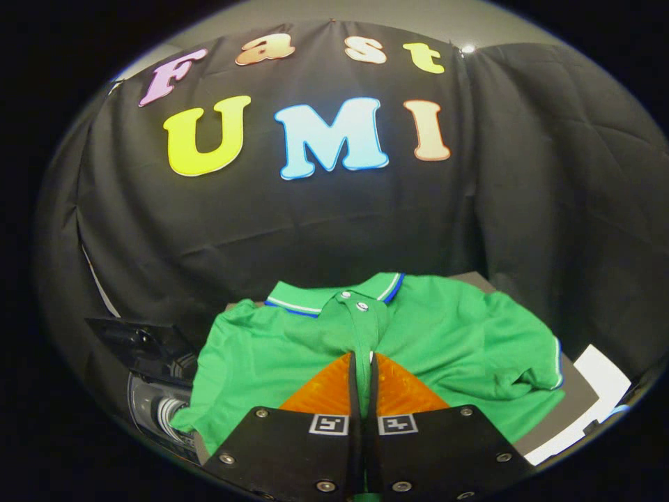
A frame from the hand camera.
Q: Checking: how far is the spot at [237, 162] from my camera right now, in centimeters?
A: 66.0 cm
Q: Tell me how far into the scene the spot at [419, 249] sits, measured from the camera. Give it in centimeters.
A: 86.4 cm
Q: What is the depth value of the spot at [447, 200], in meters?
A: 0.812 m
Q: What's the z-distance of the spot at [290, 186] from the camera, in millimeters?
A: 721 mm
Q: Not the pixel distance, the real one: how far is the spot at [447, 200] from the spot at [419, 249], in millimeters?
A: 259 mm
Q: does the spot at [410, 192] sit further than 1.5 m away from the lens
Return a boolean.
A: False
